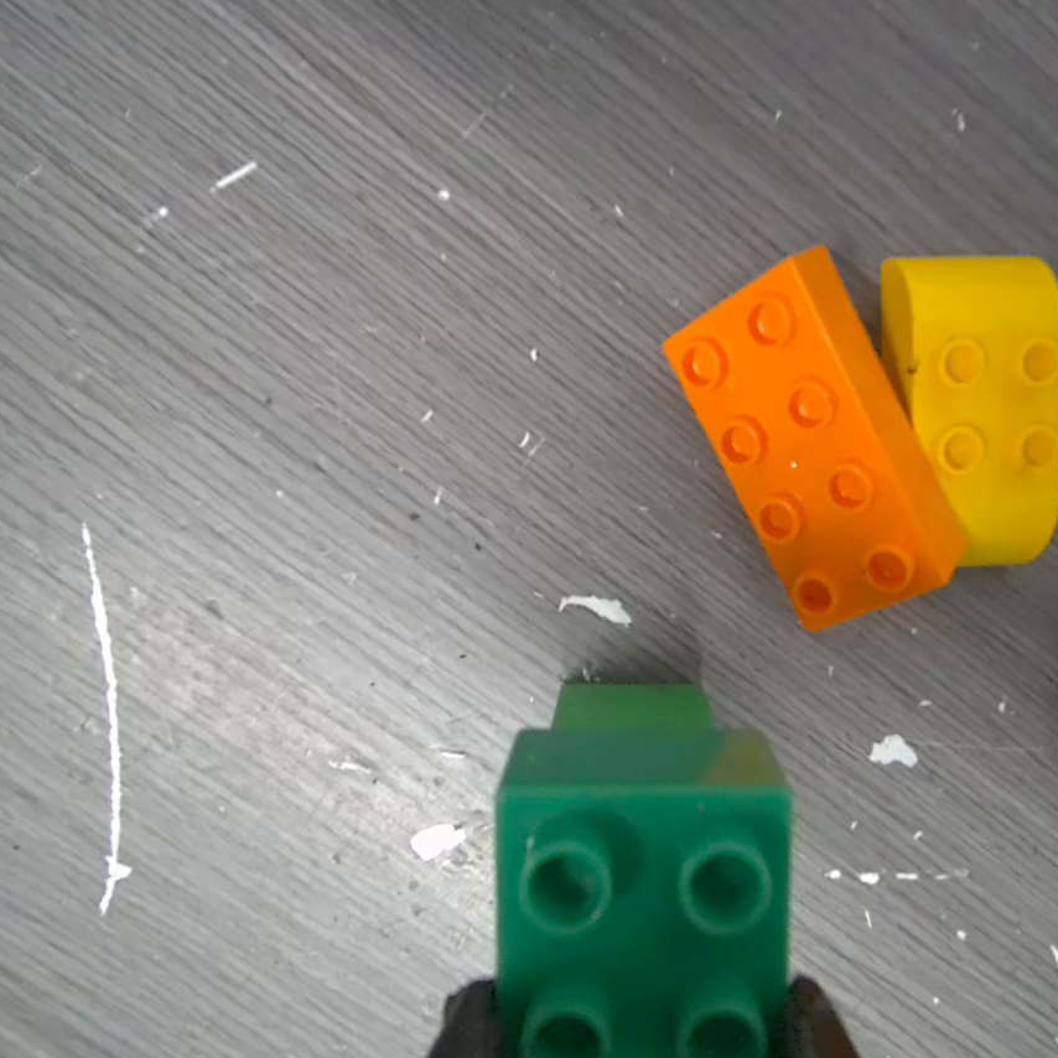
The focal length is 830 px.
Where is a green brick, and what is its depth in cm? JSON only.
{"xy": [641, 803], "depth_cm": 8.4}
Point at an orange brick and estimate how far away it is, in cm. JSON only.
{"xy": [782, 374], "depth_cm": 15.6}
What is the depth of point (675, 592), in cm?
18.5
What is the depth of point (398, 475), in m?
0.179
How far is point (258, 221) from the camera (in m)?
0.173
